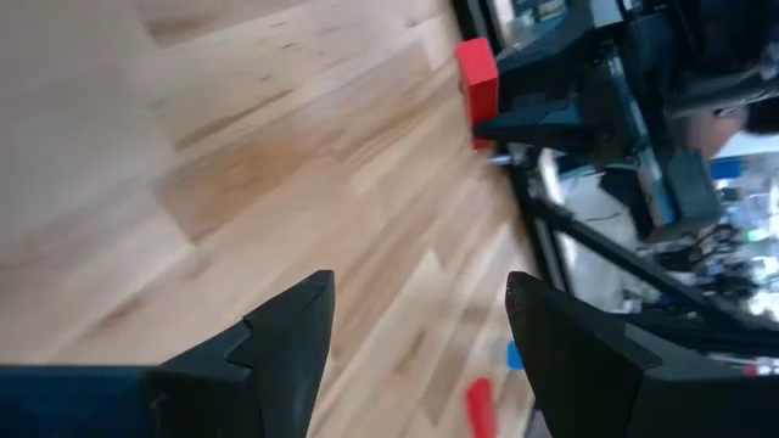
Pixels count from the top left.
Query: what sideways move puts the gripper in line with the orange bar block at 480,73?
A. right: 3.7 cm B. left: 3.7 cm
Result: A
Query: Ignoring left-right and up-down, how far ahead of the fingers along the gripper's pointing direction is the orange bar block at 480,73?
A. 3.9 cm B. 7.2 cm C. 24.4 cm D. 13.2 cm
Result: D
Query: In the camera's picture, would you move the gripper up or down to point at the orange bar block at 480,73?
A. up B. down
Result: A
